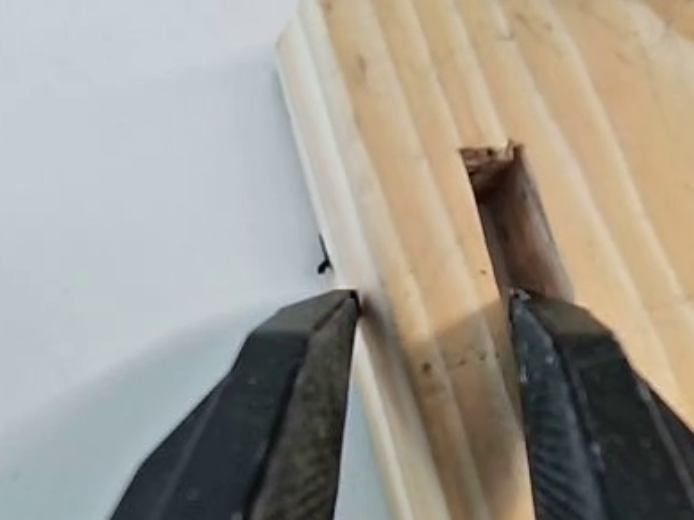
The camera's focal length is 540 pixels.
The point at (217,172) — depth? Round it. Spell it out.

twelve centimetres

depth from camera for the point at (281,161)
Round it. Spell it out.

thirteen centimetres

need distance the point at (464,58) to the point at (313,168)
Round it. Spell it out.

four centimetres

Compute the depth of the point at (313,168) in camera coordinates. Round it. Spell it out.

eleven centimetres

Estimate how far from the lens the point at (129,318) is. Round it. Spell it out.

eleven centimetres

